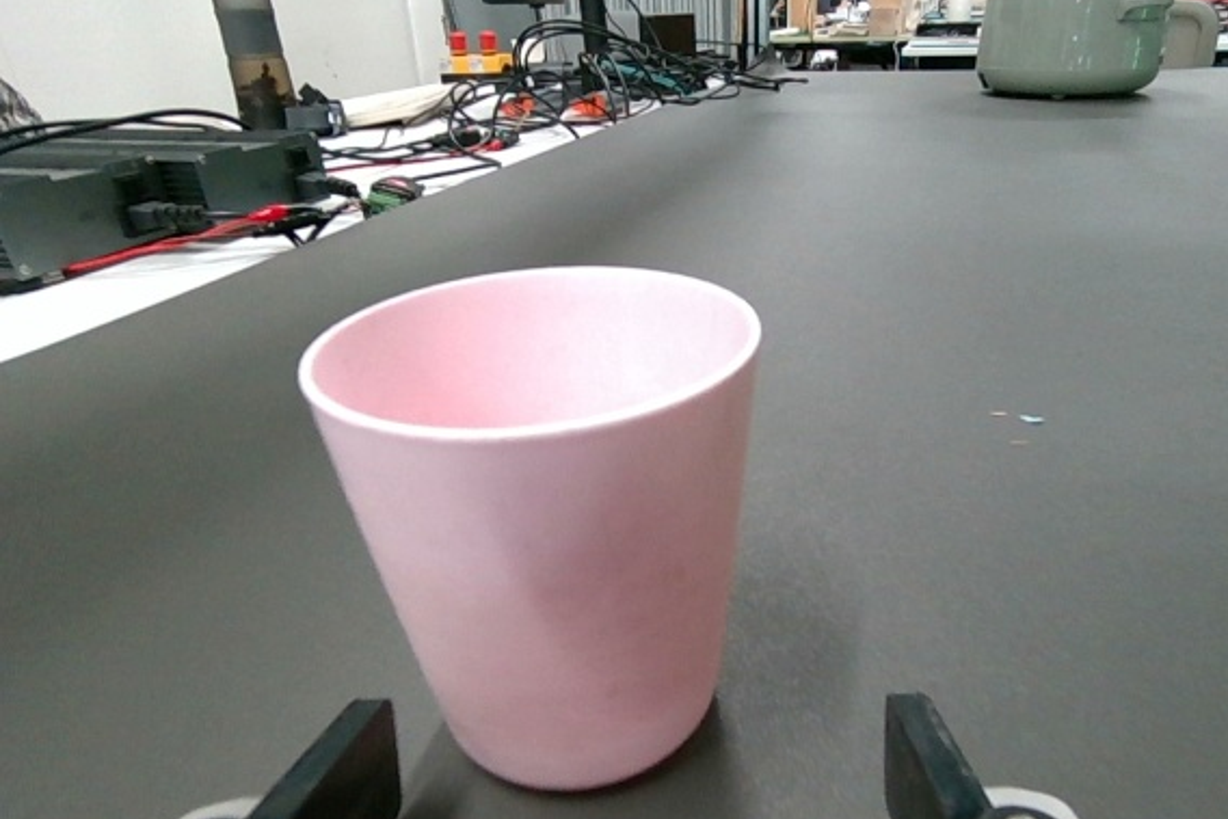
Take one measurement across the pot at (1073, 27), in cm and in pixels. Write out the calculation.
Actual span ≈ 23.0 cm
Opposite edges: (985, 10), (1166, 21)
Span in the image = sqrt((1166 - 985)^2 + (21 - 10)^2) = 181 px
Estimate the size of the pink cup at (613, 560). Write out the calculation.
Actual span ≈ 9.9 cm
Opposite edges: (496, 274), (686, 736)
Span in the image = sqrt((686 - 496)^2 + (736 - 274)^2) = 500 px
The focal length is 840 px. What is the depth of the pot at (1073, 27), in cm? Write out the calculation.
Depth = focal length * actual span / span in the image = 840 * 23.0 / 181 = 106.7 cm
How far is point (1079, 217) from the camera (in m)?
0.546
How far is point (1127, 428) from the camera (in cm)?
28.0
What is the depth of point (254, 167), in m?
0.600
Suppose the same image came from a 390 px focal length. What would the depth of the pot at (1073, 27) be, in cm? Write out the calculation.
Depth = focal length * actual span / span in the image = 390 * 23.0 / 181 = 49.6 cm
